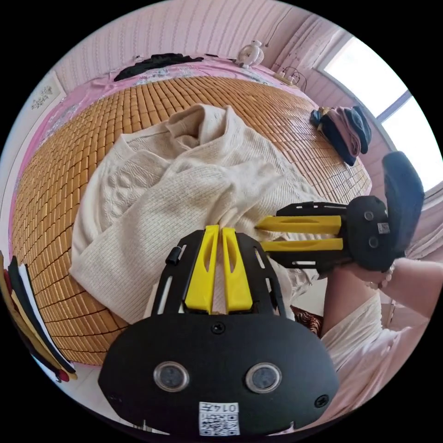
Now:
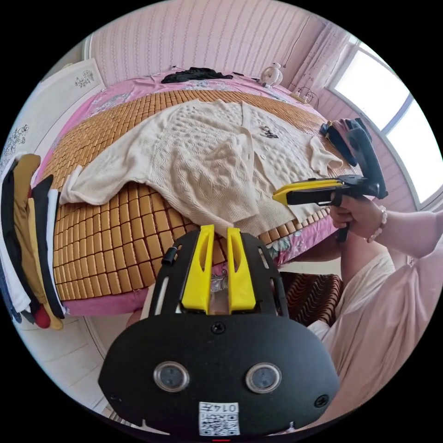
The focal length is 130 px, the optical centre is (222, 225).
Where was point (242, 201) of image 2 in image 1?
hidden
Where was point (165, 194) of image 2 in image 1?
hidden
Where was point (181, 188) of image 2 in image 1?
hidden
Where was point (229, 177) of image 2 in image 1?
hidden
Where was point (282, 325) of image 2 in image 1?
on the gripper
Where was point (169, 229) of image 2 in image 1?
hidden
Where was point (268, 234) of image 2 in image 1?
hidden
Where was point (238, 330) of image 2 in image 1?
on the gripper
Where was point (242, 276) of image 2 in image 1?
moved
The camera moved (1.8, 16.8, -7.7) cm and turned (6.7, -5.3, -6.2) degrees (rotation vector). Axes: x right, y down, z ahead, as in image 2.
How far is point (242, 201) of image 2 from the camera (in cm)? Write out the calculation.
Same point in image 1: hidden, so can't triangulate
Depth by eye ≈ 25.5 cm
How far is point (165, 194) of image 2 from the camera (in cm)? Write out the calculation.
Same point in image 1: hidden, so can't triangulate
Depth by eye ≈ 22.6 cm
